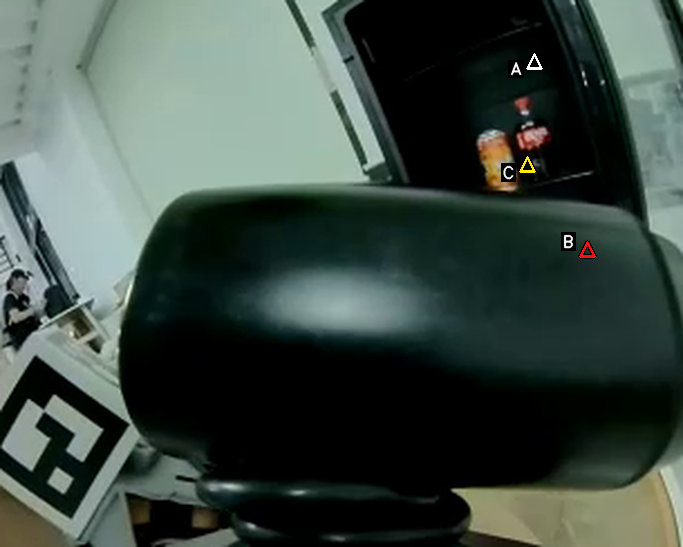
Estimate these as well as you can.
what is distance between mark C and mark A about 7.8in
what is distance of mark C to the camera about 25.2in
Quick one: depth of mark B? about 1.9in
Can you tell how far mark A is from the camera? about 22.1in
